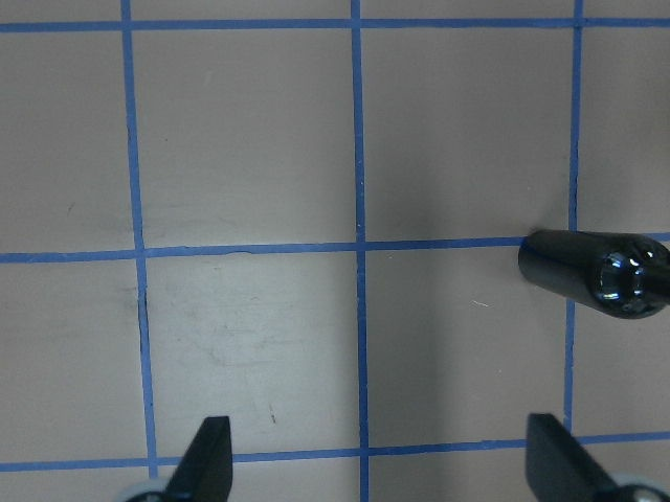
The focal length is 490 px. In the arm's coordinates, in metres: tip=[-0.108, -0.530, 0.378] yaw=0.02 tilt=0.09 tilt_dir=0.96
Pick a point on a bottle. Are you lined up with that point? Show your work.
Bottle: at (615, 274)
Where the gripper would land: (333, 290)
Gap right in the picture ≈ 0.222 m
Gap up in the picture ≈ 0.027 m
Picture right, in the arm's axes = (cos(yaw), sin(yaw)) = (cos(0.02), sin(0.02)) = (1.000, 0.020)
Picture up, in the arm's axes = (-sin(yaw), cos(yaw)) = (-0.020, 1.000)
Move = gap right × picture right + gap up × picture up = 0.222 × (1.000, 0.020) + 0.027 × (-0.020, 1.000) = (0.221, 0.031) m
Target = tip + move = (-0.108, -0.530) + (0.221, 0.031) = (0.113, -0.499) m
Distance to move = √(0.221² + 0.031²) = 0.223 m
Lined up (within 0.02 m)? 0.223 ≥ 0.02, so no
